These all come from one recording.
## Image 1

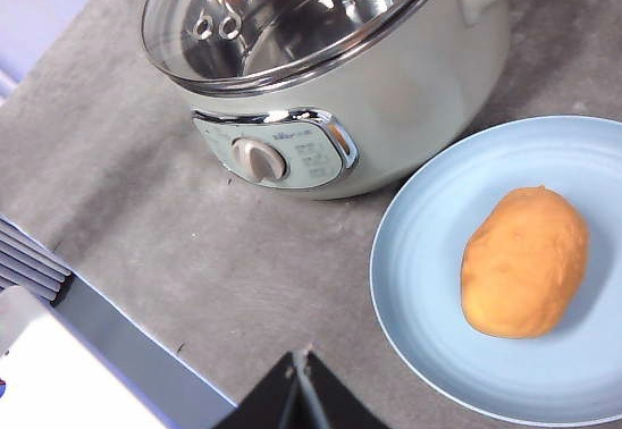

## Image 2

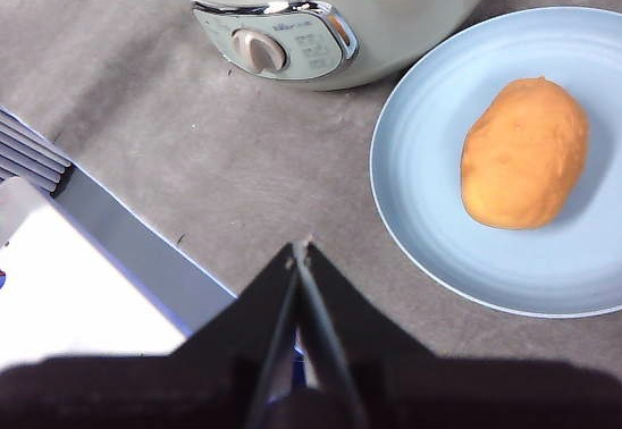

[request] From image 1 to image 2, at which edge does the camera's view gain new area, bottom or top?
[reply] bottom
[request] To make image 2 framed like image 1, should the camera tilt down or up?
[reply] up
